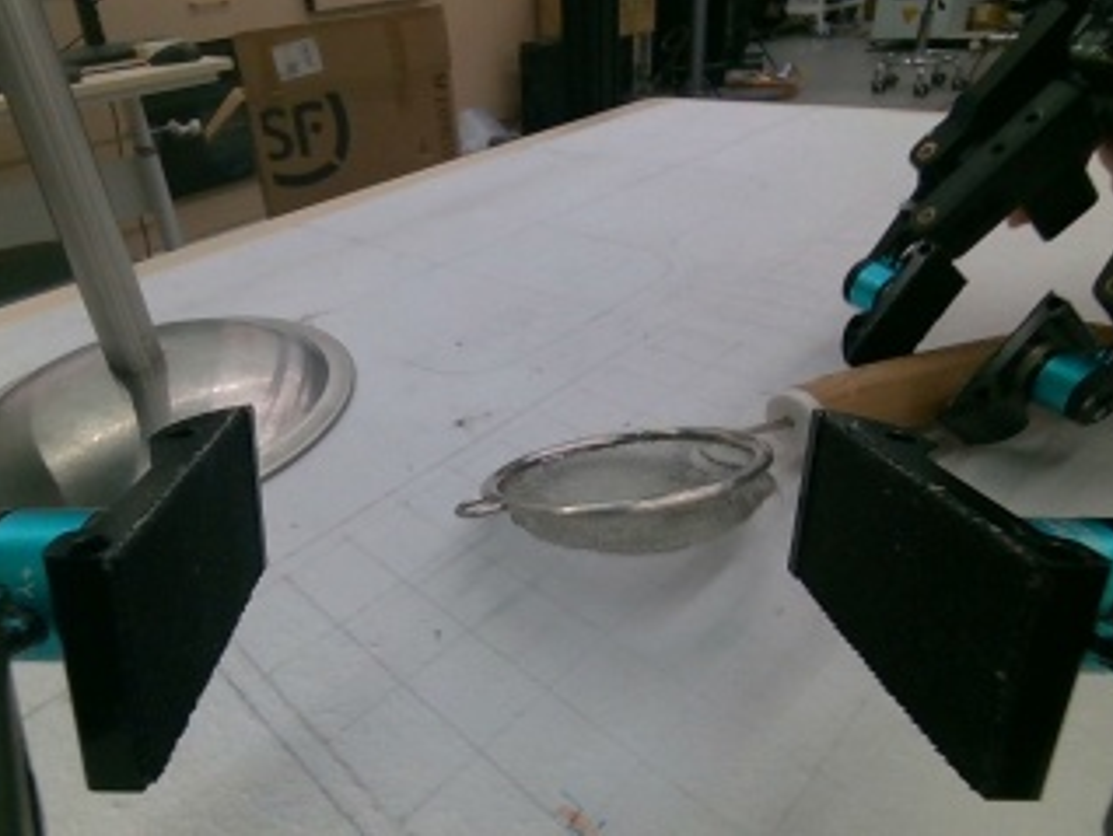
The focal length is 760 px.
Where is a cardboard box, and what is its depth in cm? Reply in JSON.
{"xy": [348, 99], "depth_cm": 185.5}
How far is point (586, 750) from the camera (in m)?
0.144
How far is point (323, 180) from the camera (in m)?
1.937
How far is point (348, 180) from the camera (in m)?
1.956
